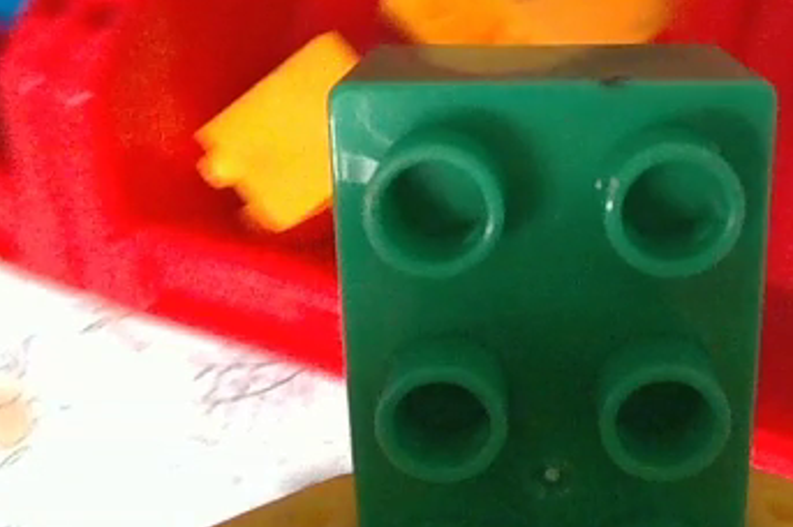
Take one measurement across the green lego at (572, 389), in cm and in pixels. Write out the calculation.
Physical size ≈ 3.1 cm
Edge pixels: (350, 389), (754, 389)
Size in the image = 754 - 350 = 404 px
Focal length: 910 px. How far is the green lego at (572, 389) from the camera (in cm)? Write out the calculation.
Distance from the camera = focal length * physical size / size in the image = 910 * 3.1 / 404 = 7.0 cm
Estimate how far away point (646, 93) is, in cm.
6.3
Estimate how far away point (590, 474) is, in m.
0.071
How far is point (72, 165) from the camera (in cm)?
17.9
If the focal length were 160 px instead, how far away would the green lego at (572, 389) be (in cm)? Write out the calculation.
Distance from the camera = focal length * physical size / size in the image = 160 * 3.1 / 404 = 1.2 cm
